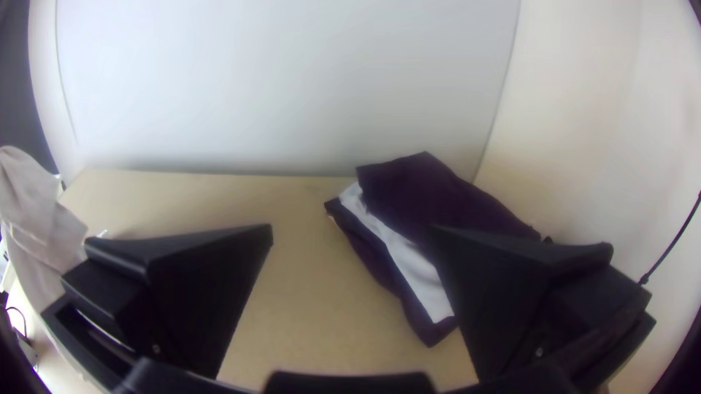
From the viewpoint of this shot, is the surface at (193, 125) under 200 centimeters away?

yep

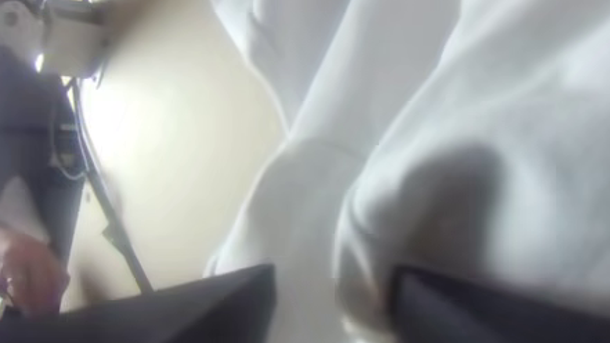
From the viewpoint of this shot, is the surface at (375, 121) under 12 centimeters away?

nope

